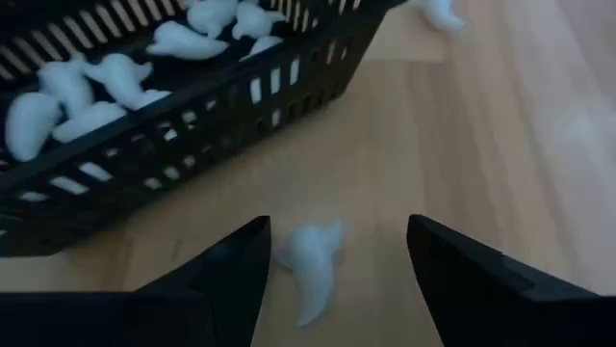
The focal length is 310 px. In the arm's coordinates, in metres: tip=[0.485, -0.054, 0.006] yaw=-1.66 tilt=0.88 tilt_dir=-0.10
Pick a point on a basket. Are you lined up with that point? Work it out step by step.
Basket: at (193, 126)
Spot straight below the gripper: (338, 237)
Offset right in the image ≈ -0.048 m
Offset up in the image ≈ 0.025 m
Image right, in the arm's axes = (cos(yaw), sin(yaw)) = (cos(-1.66), sin(-1.66)) = (-0.089, -0.996)
Image up, in the arm's axes = (-sin(yaw), cos(yaw)) = (0.996, -0.089)
Move = offset right × image right + offset up × image up = -0.048 × (-0.089, -0.996) + 0.025 × (0.996, -0.089) = (0.029, 0.046) m
Goal = tip + move = (0.485, -0.054) + (0.029, 0.046) = (0.514, -0.008) m
Length of the move = √(0.029² + 0.046²) = 0.054 m
Lined up (within 0.02 m)? 0.054 ≥ 0.02, so no
